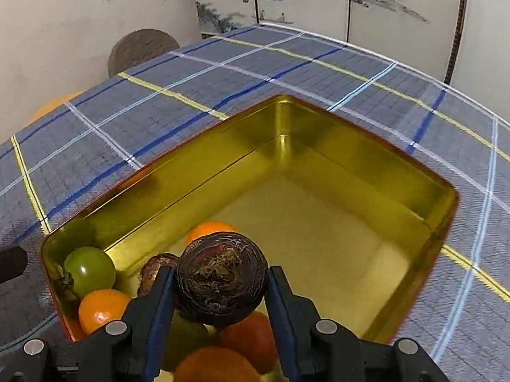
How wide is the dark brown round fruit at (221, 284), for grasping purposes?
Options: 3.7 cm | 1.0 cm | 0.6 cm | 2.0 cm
3.7 cm
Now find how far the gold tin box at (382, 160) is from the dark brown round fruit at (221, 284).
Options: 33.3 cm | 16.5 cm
16.5 cm
